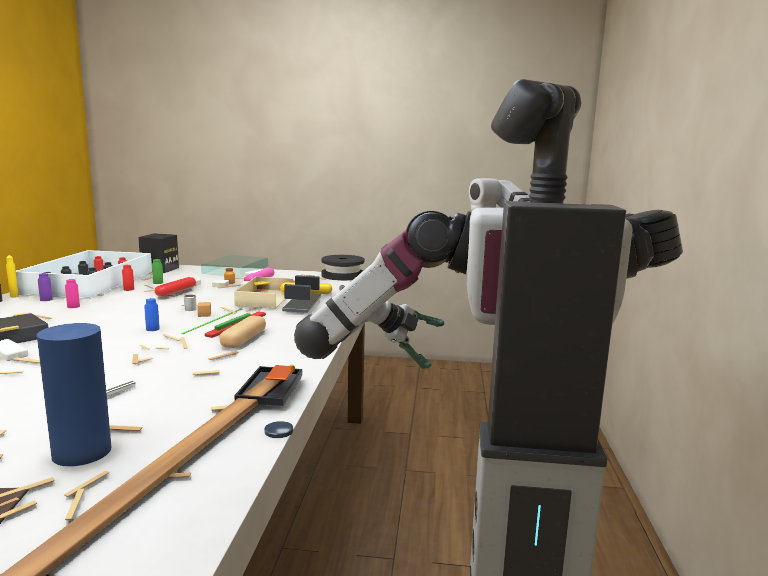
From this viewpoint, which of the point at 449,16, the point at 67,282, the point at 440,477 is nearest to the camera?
the point at 67,282

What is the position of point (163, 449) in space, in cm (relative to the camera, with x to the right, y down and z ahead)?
(-45.9, 33.6, 122.1)

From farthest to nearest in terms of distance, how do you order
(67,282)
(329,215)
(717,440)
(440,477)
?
(329,215), (440,477), (67,282), (717,440)

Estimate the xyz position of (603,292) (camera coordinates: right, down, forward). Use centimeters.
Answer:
(34.3, 0.7, 91.8)

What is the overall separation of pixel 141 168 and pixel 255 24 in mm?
1166

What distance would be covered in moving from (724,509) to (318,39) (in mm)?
3092

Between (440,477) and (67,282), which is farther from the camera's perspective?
(440,477)

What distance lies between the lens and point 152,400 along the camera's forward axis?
144.8 centimetres

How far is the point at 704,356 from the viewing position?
185.1 centimetres

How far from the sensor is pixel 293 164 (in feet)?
12.043

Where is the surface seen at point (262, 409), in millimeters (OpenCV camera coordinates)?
(-293, 293, 1416)

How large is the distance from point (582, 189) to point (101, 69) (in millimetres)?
3058

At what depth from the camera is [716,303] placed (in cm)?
178.8

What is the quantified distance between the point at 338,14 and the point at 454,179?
3.870 feet

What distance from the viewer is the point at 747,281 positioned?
1613mm

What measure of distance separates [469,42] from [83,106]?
7.987 ft

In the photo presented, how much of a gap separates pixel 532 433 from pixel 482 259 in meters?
0.309

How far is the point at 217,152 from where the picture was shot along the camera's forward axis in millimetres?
3705

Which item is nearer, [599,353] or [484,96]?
[599,353]

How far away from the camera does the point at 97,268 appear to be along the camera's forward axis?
2.742m

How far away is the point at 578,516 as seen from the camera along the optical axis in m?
0.996

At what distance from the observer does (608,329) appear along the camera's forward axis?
0.930 metres

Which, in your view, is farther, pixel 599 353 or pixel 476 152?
pixel 476 152
